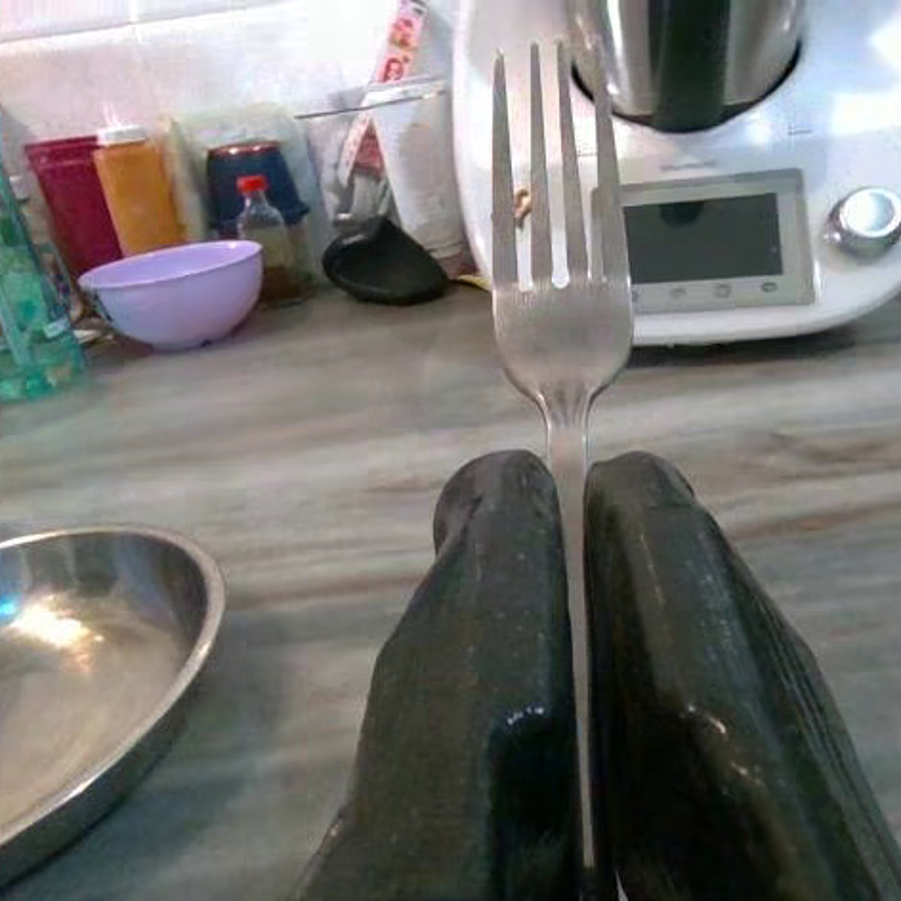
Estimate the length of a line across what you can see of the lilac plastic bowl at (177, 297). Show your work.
Actual span ≈ 11.5 cm
Edges: (106, 314), (260, 279)
Apparent span = √((260 − 106)² + (314 − 279)²) = 158 px
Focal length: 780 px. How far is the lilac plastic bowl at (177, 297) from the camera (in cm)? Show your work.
Distance = focal length × actual span ÷ apparent span = 780 × 11.5 ÷ 158 = 56.8 cm
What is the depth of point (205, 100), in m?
0.719
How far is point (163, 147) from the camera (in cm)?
66.6
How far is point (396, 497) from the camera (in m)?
0.338
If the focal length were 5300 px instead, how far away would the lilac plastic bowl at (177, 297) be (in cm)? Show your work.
Distance = focal length × actual span ÷ apparent span = 5300 × 11.5 ÷ 158 = 385.8 cm
